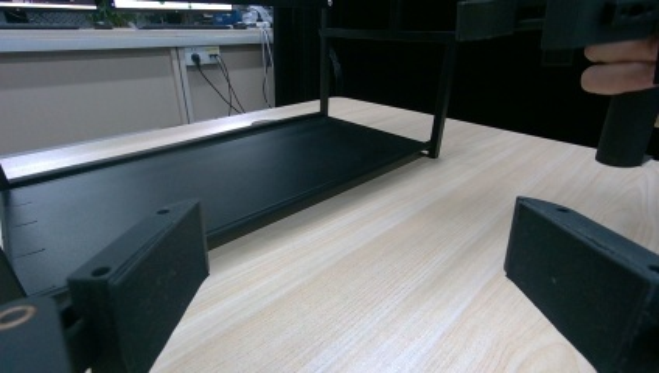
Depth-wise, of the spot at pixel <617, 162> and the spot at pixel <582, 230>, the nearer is the spot at pixel <582, 230>.
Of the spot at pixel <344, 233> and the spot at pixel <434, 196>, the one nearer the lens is the spot at pixel <344, 233>.
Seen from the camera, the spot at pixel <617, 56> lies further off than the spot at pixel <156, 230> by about 13cm.
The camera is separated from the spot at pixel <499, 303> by 21cm.
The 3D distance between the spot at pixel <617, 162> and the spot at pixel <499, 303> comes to 12cm.
